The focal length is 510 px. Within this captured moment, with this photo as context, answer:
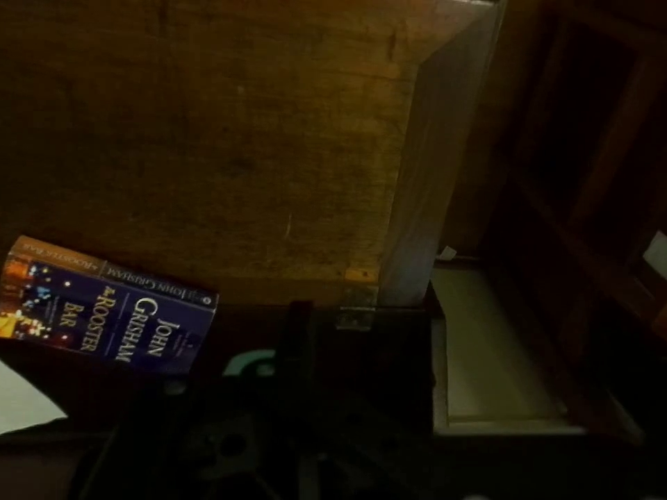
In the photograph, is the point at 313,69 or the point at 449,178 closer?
the point at 313,69

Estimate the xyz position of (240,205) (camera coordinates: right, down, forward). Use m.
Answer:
(-0.089, -0.043, 0.496)

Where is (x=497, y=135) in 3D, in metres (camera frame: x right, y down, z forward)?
(0.411, -0.286, 1.256)

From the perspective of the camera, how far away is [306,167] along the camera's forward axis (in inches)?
18.83

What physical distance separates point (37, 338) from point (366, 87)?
0.410m

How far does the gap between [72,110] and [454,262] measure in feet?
3.906

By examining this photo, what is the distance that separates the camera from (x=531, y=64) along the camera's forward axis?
1.161 m

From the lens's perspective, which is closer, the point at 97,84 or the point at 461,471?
the point at 461,471

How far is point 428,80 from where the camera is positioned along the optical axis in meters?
0.439

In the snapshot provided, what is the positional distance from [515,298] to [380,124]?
0.968 meters

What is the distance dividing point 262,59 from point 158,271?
24.3 centimetres

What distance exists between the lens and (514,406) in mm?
1142

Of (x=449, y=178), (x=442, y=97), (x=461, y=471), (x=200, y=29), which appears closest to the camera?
(x=461, y=471)

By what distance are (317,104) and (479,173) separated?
95.7 cm

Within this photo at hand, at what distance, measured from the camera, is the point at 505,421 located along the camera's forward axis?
43.69 inches

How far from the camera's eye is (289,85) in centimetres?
43.3

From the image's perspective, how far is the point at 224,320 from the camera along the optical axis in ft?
1.893

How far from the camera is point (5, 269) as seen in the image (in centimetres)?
48.7

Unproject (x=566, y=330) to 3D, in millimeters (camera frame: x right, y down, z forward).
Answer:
(522, 180, 1117)

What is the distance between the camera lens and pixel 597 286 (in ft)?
3.067

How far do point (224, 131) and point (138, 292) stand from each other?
189 mm

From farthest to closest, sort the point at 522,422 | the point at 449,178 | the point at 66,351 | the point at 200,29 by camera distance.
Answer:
the point at 522,422, the point at 66,351, the point at 449,178, the point at 200,29

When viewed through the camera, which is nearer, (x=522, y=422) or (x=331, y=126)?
(x=331, y=126)
